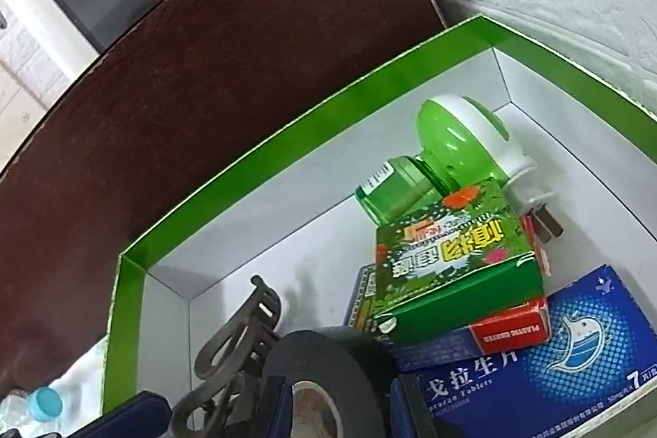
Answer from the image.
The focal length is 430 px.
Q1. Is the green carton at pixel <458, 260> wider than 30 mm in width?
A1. yes

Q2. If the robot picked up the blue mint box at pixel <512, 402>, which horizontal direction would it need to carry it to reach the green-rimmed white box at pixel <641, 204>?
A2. right

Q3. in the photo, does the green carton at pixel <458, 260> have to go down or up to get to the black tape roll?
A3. down

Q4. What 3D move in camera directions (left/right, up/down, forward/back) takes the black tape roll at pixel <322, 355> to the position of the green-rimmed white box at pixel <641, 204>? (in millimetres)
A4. 138 right, 58 up and 11 forward

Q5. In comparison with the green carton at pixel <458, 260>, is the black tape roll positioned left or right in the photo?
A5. left

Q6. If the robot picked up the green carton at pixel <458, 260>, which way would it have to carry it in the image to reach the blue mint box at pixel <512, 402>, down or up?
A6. down

